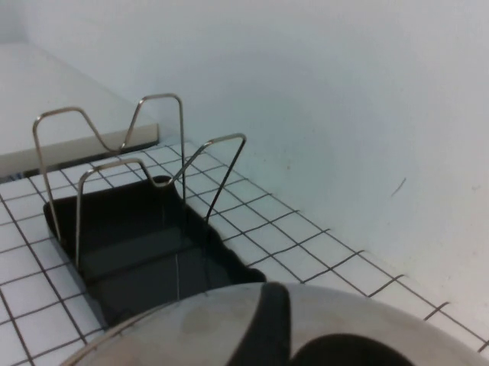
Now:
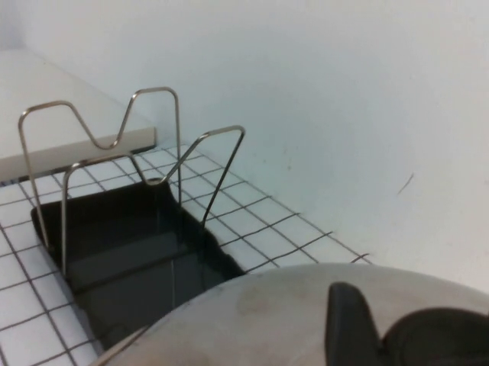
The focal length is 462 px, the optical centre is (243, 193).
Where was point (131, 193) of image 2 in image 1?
[138, 190]
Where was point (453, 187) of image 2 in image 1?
[444, 189]
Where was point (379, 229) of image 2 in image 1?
[374, 227]
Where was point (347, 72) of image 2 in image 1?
[346, 79]
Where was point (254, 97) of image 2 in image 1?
[257, 99]
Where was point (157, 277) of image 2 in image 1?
[164, 270]
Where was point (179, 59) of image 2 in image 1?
[184, 60]
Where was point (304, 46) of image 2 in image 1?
[306, 52]
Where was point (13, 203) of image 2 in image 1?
[24, 197]
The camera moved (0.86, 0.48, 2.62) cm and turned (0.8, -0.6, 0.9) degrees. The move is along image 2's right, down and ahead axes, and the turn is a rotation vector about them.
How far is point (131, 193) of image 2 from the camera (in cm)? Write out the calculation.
Same point in image 1: (138, 190)
Lens distortion: small
With the camera's turn undone = (138, 190) rotated by (-0.8, 0.6, -0.9) degrees = (143, 198)
Disparity in x = 143 - 131 = 12 px
Pixels from centre = 143 - 243 = -100 px
Depth = (focal length * move right - pixels from centre * move ahead) / disparity = (462 * 0.86 - (-100) * 2.62) / 12 = (397.32 - (-262)) / 12 = 659.32 / 12 = 54.9 cm
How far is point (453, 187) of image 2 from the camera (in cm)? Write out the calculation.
Same point in image 1: (444, 189)
Lens distortion: small
With the camera's turn undone = (444, 189) rotated by (-0.8, 0.6, -0.9) degrees = (450, 192)
Disparity in y = 192 - 187 = 5 px, too small to triangulate
Estimated depth ~ 41.2 cm
